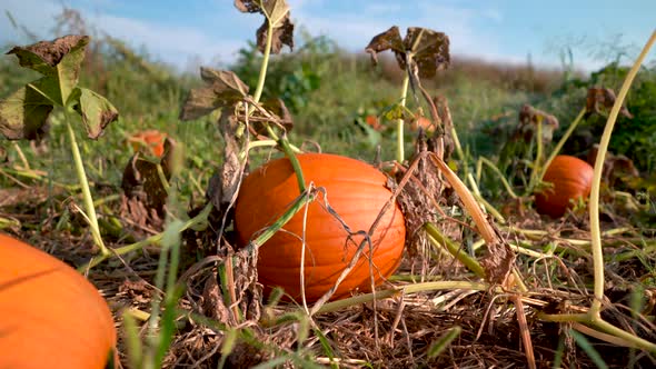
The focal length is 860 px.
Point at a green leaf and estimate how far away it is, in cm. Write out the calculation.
Position in the image: (56, 62)
Edge pixels: (15, 47), (79, 75)
Apparent size = √((79 - 15)² + (75 - 47)²) = 70 px
Physical size ≈ 11.9 cm
Depth = focal length · physical size / apparent size = 860 · 11.9 / 70 = 146.2 cm
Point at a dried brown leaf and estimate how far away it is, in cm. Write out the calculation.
Position in the image: (229, 167)
Edge pixels: (221, 212), (232, 110)
Apparent size = √((232 - 221)² + (212 - 110)²) = 103 px
Physical size ≈ 17.7 cm
Depth = focal length · physical size / apparent size = 860 · 17.7 / 103 = 147.8 cm
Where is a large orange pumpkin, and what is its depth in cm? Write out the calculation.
Position in the image: (321, 227)
Edge pixels: (237, 205), (404, 242)
Apparent size = √((404 - 237)² + (242 - 205)²) = 171 px
Physical size ≈ 29.6 cm
Depth = focal length · physical size / apparent size = 860 · 29.6 / 171 = 148.9 cm
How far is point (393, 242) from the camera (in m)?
1.509
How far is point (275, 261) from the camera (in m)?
1.479
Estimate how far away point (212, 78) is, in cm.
154.9
